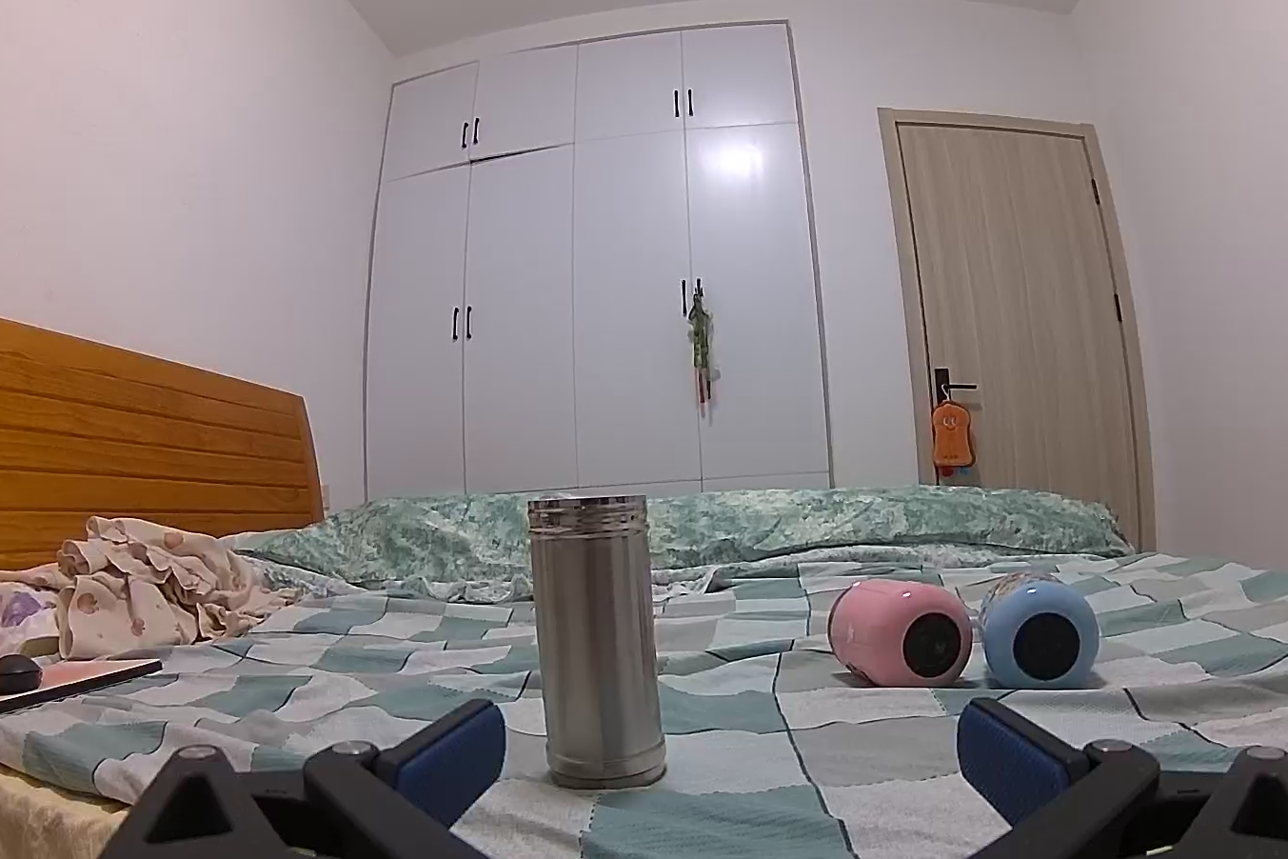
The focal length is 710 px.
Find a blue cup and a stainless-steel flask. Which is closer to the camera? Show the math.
Blue cup: pixel (1041, 632), depth ~ 44.0 cm
Stainless-steel flask: pixel (599, 642), depth ~ 33.9 cm
Compare the depths: 33.9 < 44.0
Closer: stainless-steel flask
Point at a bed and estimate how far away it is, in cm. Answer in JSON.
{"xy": [737, 751], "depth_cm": 38.0}
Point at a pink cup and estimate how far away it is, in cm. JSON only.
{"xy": [899, 634], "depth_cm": 48.1}
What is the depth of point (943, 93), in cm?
239.4
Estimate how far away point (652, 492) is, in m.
2.442
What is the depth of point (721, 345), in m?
2.432
